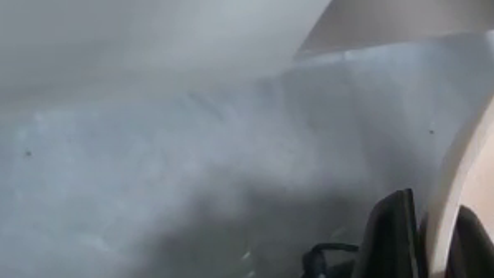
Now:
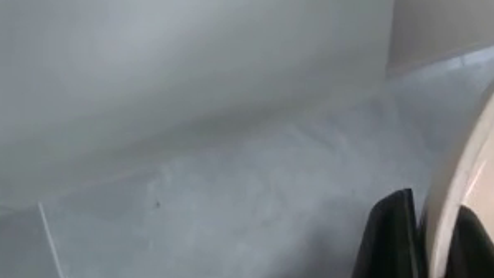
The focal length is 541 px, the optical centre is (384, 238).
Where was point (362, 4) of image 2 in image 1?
out of view
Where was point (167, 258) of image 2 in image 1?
[36, 211]
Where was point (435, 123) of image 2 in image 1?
[318, 106]
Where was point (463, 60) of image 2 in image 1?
[346, 54]
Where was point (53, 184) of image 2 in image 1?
out of view
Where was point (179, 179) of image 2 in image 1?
[55, 129]
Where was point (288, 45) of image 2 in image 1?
[237, 20]
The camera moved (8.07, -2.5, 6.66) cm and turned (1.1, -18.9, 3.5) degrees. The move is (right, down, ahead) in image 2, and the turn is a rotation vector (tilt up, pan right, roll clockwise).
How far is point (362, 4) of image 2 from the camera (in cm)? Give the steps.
In image 1: out of view, so can't triangulate
Depth by eye ≈ 33.0 cm
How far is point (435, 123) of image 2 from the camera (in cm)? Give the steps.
In image 1: (318, 106)
Lens distortion: small
Corrected for the turn = (318, 106) rotated by (-1.1, 18.9, -3.5) degrees = (490, 114)
Shift in x = 490 - 435 = 55 px
Pixels from centre = 490 - 384 = 106 px
Depth = (focal length × move right - pixels from centre × move ahead) / shift = (541 × 8.07 - 106 × 6.66) / 55 = (4365.87 - 705.96) / 55 = 3659.91 / 55 = 66.5 cm
